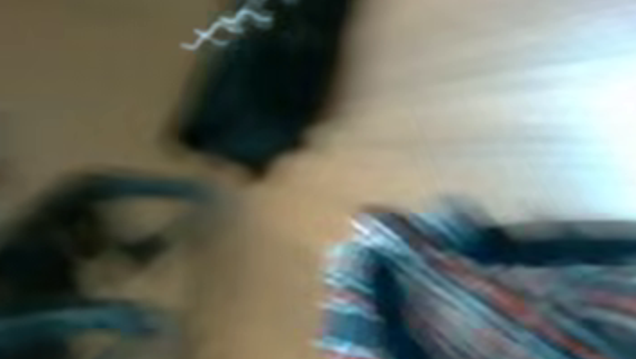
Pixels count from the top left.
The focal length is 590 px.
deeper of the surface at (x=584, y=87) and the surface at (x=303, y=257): The surface at (x=303, y=257).
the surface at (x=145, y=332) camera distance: 7.9 inches.
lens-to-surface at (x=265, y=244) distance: 26.3 inches.
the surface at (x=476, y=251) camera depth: 10.5 inches.
